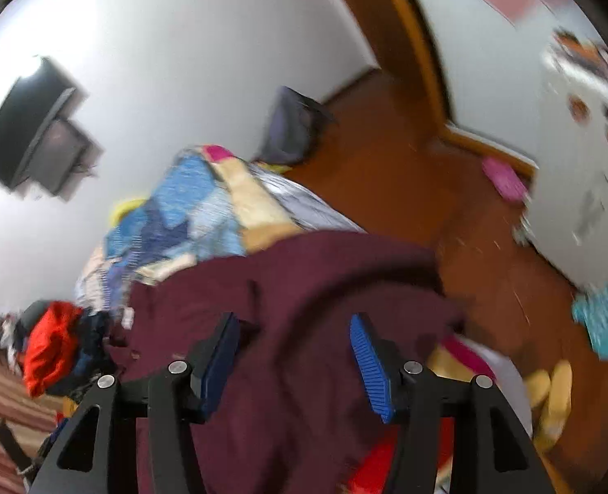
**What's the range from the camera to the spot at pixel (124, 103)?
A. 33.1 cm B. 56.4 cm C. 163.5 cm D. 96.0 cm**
D. 96.0 cm

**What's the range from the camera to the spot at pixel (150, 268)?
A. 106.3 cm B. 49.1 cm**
B. 49.1 cm

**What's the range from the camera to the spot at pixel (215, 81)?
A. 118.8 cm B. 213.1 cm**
A. 118.8 cm

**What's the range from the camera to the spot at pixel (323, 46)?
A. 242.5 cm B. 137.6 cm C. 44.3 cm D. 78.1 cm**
B. 137.6 cm

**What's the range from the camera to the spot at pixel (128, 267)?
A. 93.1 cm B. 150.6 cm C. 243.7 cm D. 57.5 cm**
D. 57.5 cm

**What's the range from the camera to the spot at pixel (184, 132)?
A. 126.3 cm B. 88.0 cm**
A. 126.3 cm

